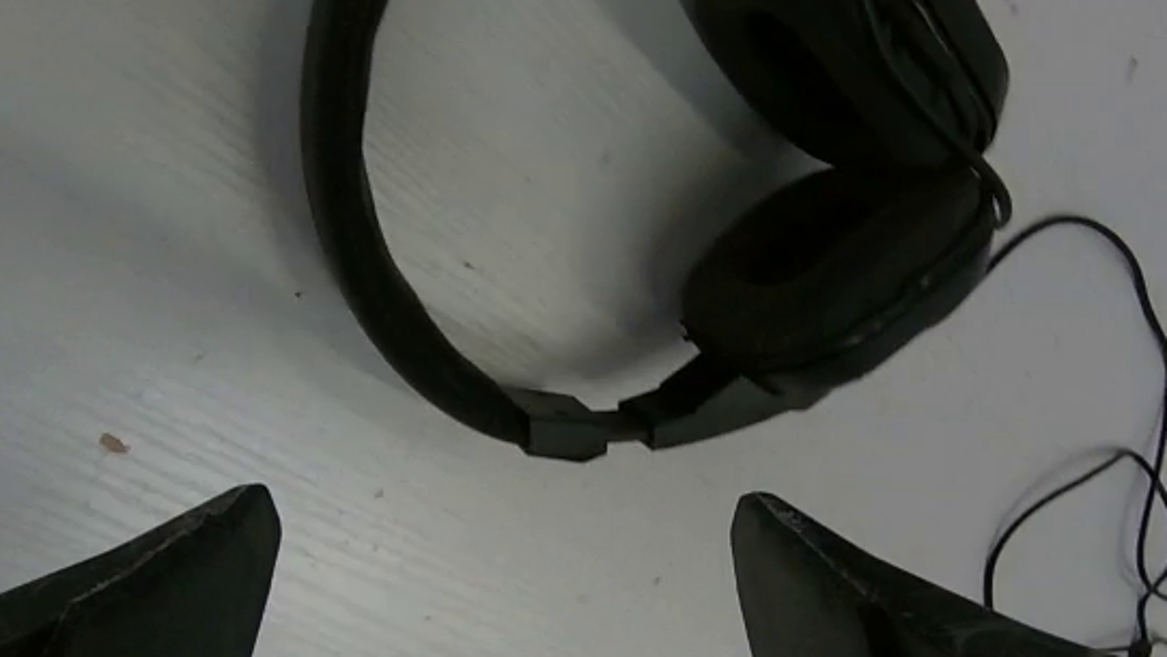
Prompt: How wide must the gripper open to fit around the earcup at (845, 263)? Use a full sentence.
Response: The physical width of the earcup at (845, 263) comes out to 7.9 centimetres.

Prompt: Tell me the distance from the camera to the earcup at (845, 263). Use a full sentence.
Response: The distance from the camera to the earcup at (845, 263) comes out to 21.6 centimetres.

